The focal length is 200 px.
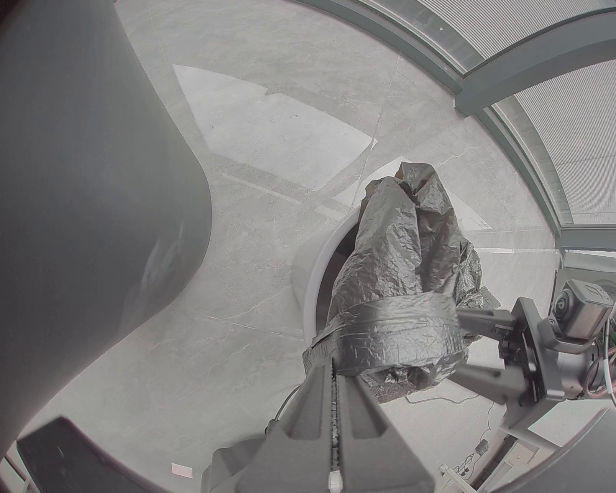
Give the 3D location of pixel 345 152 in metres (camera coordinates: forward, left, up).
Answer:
(0.421, -0.081, 0.213)

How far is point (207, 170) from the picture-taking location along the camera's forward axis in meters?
0.357

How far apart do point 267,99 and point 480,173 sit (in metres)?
0.733

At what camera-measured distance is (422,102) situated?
484 mm

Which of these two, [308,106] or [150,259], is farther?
[308,106]

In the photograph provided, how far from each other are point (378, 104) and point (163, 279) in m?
0.585

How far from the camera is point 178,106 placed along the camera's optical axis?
1.110 feet

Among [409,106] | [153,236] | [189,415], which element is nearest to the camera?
[153,236]

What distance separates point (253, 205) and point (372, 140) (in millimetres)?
319

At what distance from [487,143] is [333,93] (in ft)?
2.259

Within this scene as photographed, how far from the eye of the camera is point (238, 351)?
0.369 m

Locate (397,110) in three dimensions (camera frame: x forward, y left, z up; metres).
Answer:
(0.458, -0.238, 0.384)

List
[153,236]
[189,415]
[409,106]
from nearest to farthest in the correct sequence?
1. [153,236]
2. [189,415]
3. [409,106]

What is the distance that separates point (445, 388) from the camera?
0.524 meters

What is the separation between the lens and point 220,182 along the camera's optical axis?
1.193 ft

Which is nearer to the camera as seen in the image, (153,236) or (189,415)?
(153,236)

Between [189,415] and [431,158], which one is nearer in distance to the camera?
[189,415]

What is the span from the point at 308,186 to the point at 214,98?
286 millimetres

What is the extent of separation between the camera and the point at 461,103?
0.492m

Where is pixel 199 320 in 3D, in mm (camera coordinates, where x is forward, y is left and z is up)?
(353, 215, -140)

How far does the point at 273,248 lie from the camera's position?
0.387 metres

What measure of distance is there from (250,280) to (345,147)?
352 millimetres

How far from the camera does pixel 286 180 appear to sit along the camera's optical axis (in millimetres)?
392
